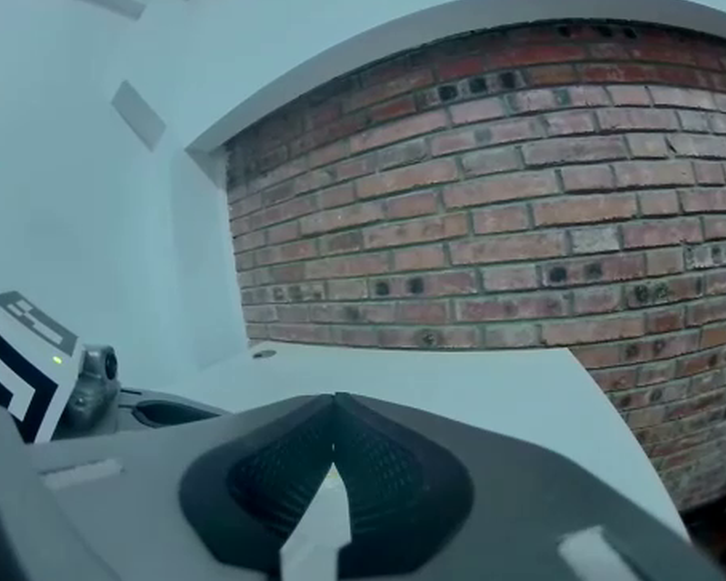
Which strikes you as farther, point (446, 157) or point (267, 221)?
point (267, 221)

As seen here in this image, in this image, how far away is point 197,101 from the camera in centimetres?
51.5

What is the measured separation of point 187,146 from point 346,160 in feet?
1.721

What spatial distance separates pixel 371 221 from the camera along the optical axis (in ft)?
1.811

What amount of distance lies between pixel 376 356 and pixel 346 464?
1.561 feet

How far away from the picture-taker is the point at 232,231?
746mm

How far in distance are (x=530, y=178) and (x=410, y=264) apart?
307 millimetres

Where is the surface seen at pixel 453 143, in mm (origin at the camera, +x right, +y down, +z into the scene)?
(196, -308, 452)

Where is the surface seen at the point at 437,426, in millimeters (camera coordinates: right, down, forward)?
(27, 48, 79)

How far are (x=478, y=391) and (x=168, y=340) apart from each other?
33.98 inches

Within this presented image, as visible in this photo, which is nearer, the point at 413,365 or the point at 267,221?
the point at 413,365

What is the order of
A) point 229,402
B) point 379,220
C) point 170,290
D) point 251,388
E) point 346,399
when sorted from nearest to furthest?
point 346,399, point 229,402, point 251,388, point 379,220, point 170,290

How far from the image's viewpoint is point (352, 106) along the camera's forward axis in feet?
1.697

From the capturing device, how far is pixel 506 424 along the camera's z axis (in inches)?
10.69

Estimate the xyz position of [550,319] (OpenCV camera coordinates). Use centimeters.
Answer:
(38.2, 6.0, 43.1)

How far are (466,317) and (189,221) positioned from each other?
81.3 centimetres

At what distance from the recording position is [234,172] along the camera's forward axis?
0.704 m

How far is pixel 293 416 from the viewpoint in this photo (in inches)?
3.25

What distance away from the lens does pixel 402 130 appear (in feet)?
1.598

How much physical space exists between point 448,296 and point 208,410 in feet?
1.545

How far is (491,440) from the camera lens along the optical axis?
0.224 ft

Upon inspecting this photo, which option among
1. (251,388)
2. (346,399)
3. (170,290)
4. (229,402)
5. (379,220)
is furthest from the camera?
(170,290)
